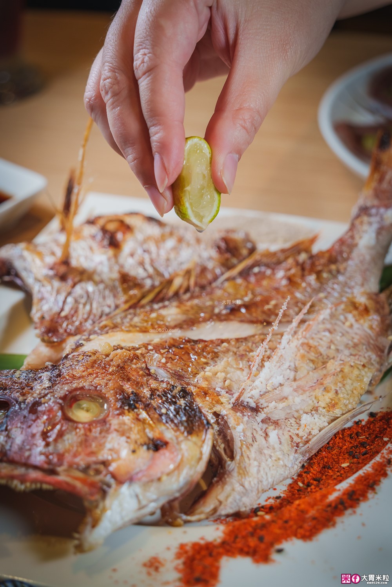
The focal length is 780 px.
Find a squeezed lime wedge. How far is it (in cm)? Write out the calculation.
Location: (196, 186)
Endpoints: (195, 137), (200, 232)
Span in pixels = √((200 - 195)² + (232 - 137)²) = 95 px
Physical span ≈ 3.7 cm
Distance from the camera = focal length × physical span / span in pixels = 780 × 3.7 / 95 = 30.4 cm
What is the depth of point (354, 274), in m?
0.414
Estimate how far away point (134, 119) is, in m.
0.309
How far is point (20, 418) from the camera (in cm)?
29.1
